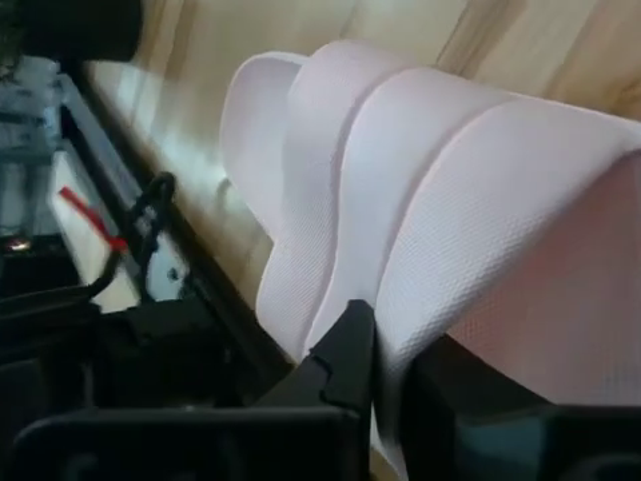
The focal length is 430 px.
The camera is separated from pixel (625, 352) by 108 millimeters.
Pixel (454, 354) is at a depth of 74 millimeters.
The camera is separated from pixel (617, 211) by 101 millimeters.
